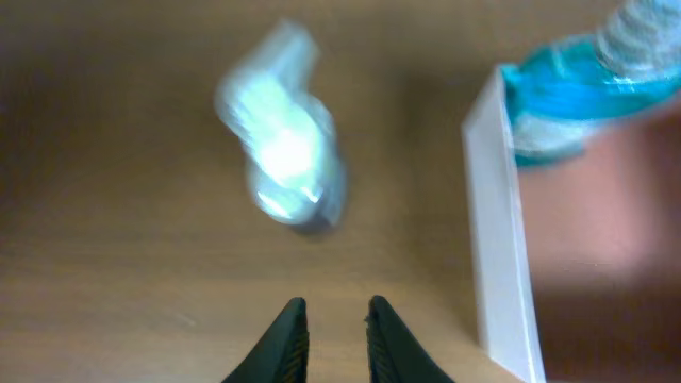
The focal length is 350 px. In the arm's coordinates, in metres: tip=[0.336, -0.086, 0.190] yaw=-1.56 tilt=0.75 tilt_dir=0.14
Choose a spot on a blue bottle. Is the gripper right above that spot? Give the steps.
Blue bottle: at (594, 78)
Going straight down, the gripper lands at: (367, 301)
Gap right in the image: about 0.119 m
Gap up in the image: about 0.109 m
Image right, in the arm's axes = (cos(yaw), sin(yaw)) = (cos(-1.56), sin(-1.56)) = (0.011, -1.000)
Image up, in the arm's axes = (-sin(yaw), cos(yaw)) = (1.000, 0.011)
Move = gap right * image right + gap up * image up = 0.119 * (0.011, -1.000) + 0.109 * (1.000, 0.011) = (0.110, -0.118) m
Goal = tip + move = (0.336, -0.086) + (0.110, -0.118) = (0.446, -0.204) m
Length of the move = sqrt(0.110^2 + (-0.118)^2) = 0.161 m
Lined up (within 0.02 m)? 0.161 >= 0.02, so no
